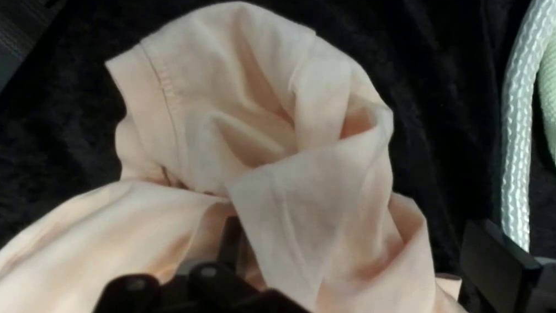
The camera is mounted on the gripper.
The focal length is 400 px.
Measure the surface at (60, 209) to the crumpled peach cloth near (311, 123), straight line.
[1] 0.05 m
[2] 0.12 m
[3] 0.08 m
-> [2] 0.12 m
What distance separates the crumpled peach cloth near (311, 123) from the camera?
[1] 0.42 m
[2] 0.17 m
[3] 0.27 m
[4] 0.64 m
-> [2] 0.17 m
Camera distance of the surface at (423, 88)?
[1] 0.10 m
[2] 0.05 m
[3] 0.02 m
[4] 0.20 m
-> [4] 0.20 m
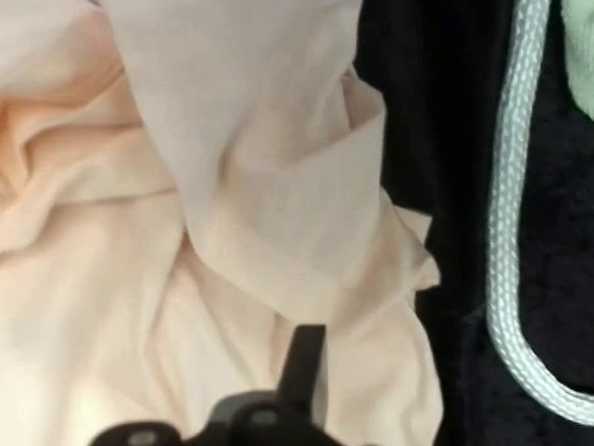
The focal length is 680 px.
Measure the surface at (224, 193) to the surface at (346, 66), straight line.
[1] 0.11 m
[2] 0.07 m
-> [2] 0.07 m
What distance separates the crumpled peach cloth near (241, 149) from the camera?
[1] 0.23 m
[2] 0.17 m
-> [1] 0.23 m
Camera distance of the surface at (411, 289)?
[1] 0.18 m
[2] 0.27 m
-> [2] 0.27 m
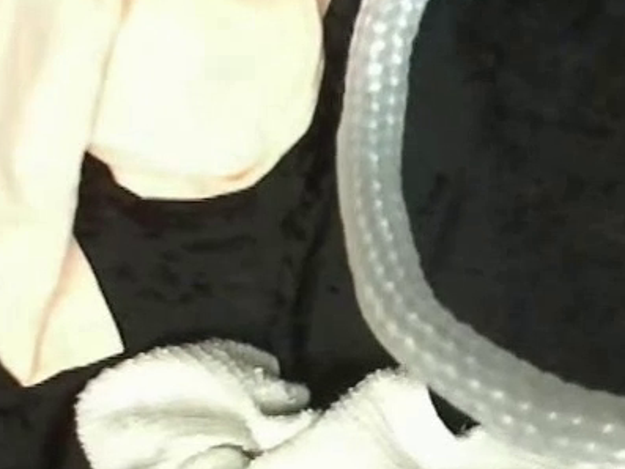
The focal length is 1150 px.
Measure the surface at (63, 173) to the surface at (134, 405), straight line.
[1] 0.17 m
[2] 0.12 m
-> [2] 0.12 m
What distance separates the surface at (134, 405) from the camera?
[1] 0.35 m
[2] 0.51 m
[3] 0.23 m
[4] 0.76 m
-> [2] 0.51 m
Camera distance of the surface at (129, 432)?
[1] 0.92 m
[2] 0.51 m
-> [2] 0.51 m
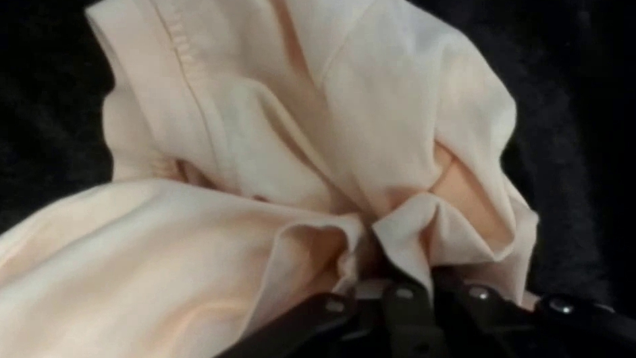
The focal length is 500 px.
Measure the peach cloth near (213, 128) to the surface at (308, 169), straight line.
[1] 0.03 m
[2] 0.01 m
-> [1] 0.03 m
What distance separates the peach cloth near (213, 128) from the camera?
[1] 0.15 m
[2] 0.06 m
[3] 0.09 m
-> [1] 0.15 m
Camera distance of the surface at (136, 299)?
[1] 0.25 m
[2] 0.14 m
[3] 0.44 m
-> [2] 0.14 m
